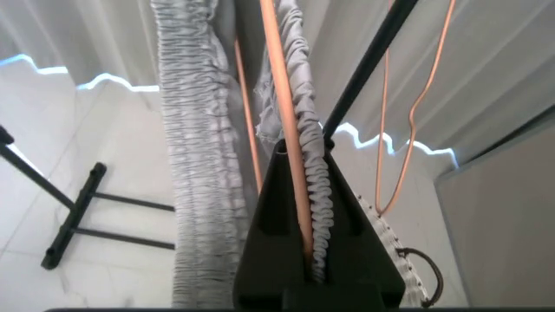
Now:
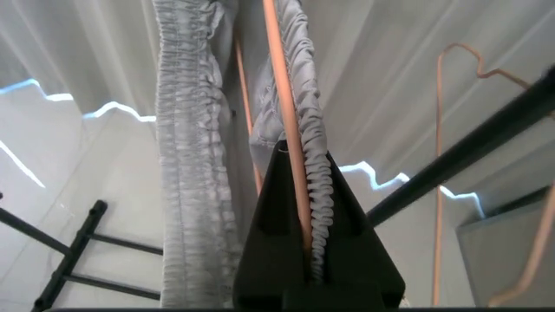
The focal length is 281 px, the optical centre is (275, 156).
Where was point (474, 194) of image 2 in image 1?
[450, 150]
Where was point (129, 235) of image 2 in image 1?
[130, 193]
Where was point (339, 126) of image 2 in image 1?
[322, 86]
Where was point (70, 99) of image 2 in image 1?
[63, 72]
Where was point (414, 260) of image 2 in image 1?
[396, 209]
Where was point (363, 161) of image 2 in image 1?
[347, 123]
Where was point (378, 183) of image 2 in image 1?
[361, 141]
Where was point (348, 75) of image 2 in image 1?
[326, 32]
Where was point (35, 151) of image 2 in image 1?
[33, 120]
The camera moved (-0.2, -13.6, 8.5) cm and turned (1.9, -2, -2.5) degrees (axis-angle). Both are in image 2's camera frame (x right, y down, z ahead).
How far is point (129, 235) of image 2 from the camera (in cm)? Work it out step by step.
Same point in image 1: (130, 193)
Lens distortion: small
Without the rotation = (130, 193) rotated by (-1.9, 2, 2.5) degrees = (140, 196)
Shift in y = 196 - 235 = -39 px
Pixels from centre = 196 - 156 = 40 px
Depth = (focal length × move down - pixels from centre × move ahead) / shift = (281 × (-13.6) - 40 × 8.5) / (-39) = (-3821.6 - 340) / (-39) = -4161.6 / (-39) = 106.7 cm
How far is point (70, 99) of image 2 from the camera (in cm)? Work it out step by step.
Same point in image 1: (63, 72)
Lens distortion: small
Without the rotation = (63, 72) rotated by (-1.9, 2, 2.5) degrees = (83, 75)
Shift in y = 75 - 99 = -24 px
Pixels from centre = 75 - 156 = -81 px
Depth = (focal length × move down - pixels from centre × move ahead) / shift = (281 × (-13.6) - (-81) × 8.5) / (-24) = (-3821.6 - (-688.5)) / (-24) = -3133.1 / (-24) = 130.5 cm
